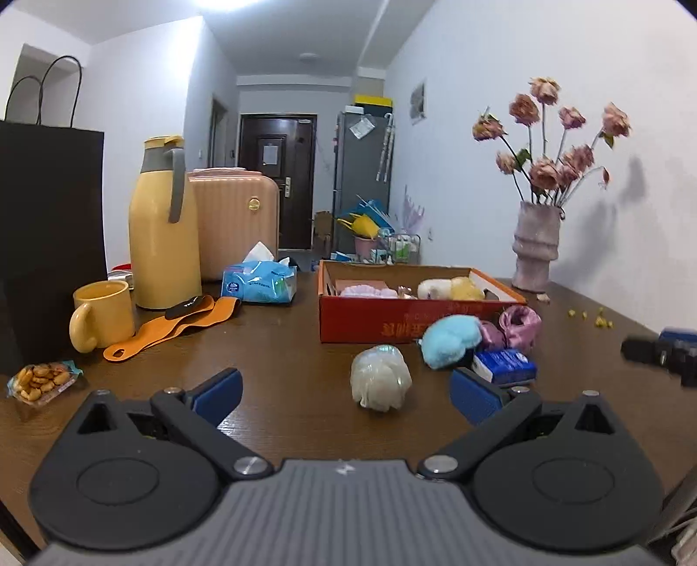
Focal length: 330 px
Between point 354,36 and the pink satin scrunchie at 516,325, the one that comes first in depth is the pink satin scrunchie at 516,325.
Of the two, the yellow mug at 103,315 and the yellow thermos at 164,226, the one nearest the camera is the yellow mug.
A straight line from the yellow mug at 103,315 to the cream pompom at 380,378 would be 38 cm long.
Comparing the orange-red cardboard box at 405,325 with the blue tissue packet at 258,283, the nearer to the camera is the orange-red cardboard box.
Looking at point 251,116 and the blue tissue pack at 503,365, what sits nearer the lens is the blue tissue pack at 503,365.
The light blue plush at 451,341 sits 39 cm from the camera.
